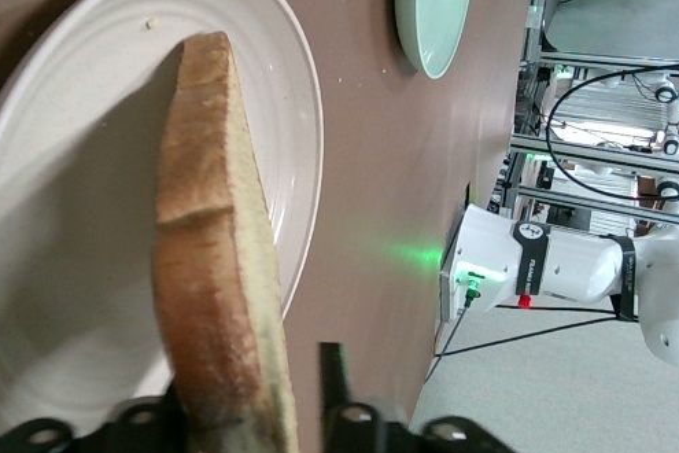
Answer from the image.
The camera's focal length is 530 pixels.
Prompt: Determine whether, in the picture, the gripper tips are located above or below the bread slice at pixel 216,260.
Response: below

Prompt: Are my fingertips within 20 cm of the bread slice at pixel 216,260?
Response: yes

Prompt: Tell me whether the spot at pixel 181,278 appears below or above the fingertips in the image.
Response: above

